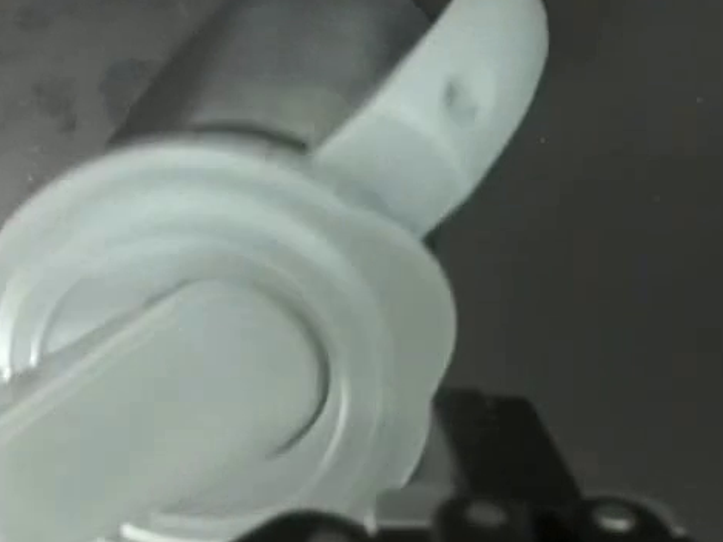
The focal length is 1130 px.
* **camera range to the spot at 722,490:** 49.1 cm
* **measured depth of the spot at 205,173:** 20.0 cm
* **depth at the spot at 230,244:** 20.3 cm
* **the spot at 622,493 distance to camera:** 49.4 cm
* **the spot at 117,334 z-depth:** 19.9 cm
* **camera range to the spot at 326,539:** 11.8 cm
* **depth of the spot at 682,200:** 44.1 cm
